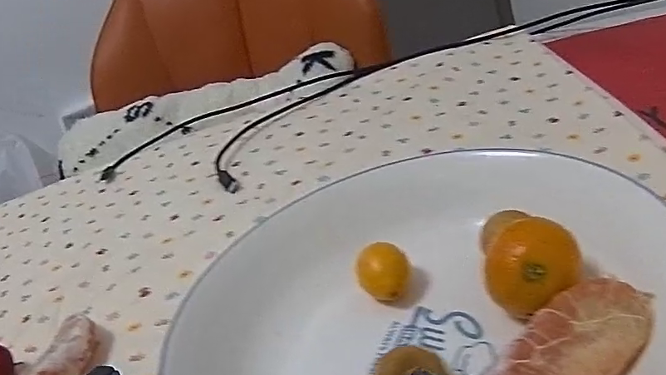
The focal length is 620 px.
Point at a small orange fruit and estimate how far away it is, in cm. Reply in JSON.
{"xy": [383, 268], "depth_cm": 26.4}
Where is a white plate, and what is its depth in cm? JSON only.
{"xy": [272, 347], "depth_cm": 26.5}
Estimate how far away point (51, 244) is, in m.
0.466
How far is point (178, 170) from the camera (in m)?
0.504
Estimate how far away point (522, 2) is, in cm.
156.1
